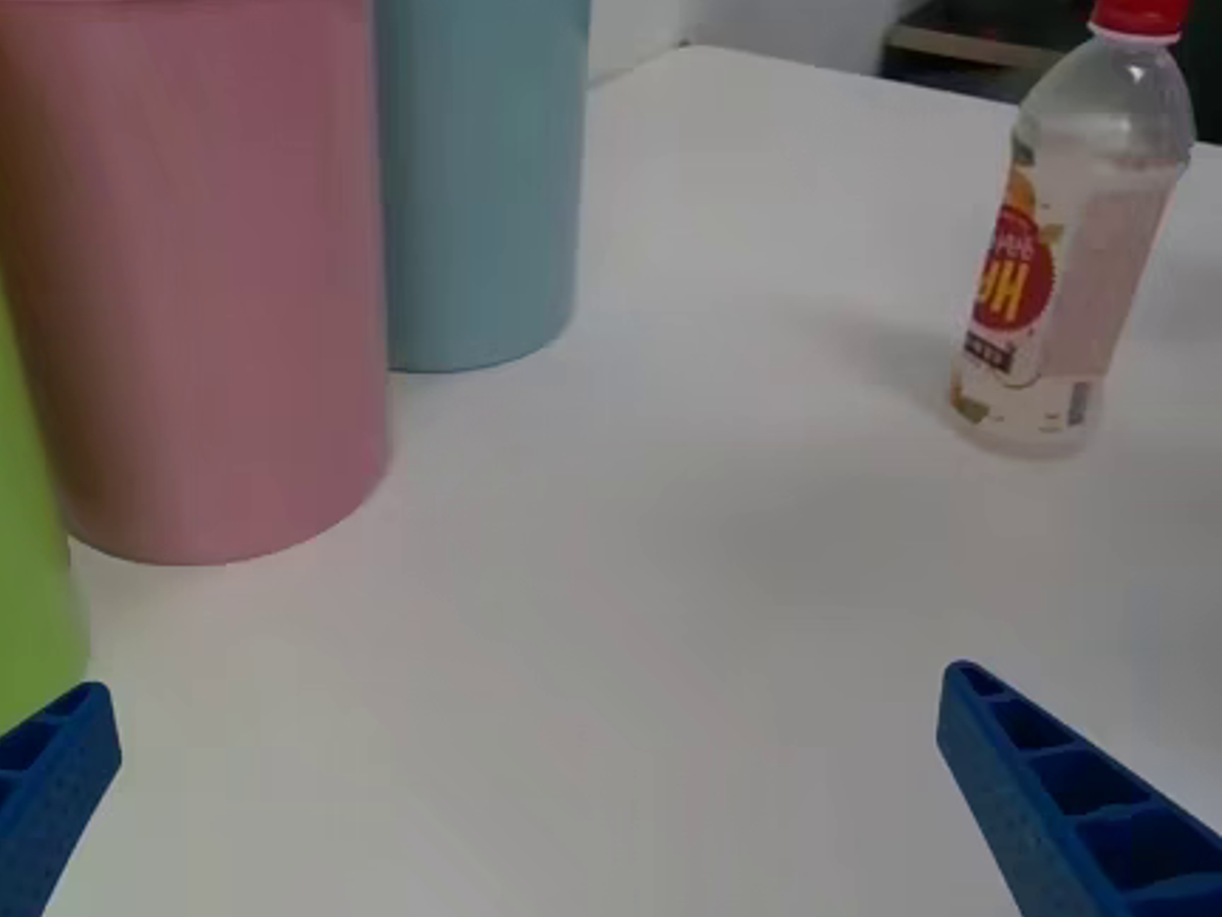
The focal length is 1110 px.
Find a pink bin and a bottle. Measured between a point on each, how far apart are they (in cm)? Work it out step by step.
Pink bin: at (176, 162), depth ≈ 32.4 cm
Bottle: at (1093, 168), depth ≈ 41.8 cm
Gap in the image plane ≈ 31.6 cm
Depth gap = 41.8 - 32.4 = 9.4 cm
Straight-line distance = √(gap in the image plane² + depth gap²) = √(31.6² + 9.4²) = 33.0 cm
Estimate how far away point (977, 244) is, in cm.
65.9
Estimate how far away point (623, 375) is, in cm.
52.4
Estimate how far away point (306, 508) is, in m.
0.41
